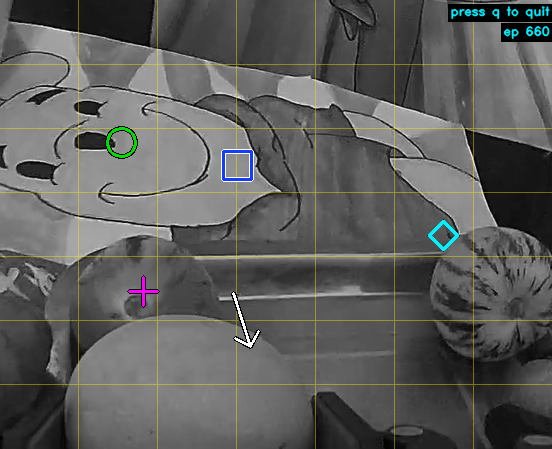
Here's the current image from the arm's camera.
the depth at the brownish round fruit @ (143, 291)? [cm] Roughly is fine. About 18 centimetres.
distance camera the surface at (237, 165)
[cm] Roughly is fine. About 35 centimetres.
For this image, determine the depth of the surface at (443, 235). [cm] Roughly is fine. About 34 centimetres.
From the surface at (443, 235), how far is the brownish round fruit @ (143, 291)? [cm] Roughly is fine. About 21 centimetres.
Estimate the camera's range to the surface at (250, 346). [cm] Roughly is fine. About 13 centimetres.
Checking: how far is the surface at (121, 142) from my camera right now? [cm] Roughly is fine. About 34 centimetres.
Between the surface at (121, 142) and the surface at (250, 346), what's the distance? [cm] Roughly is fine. About 24 centimetres.
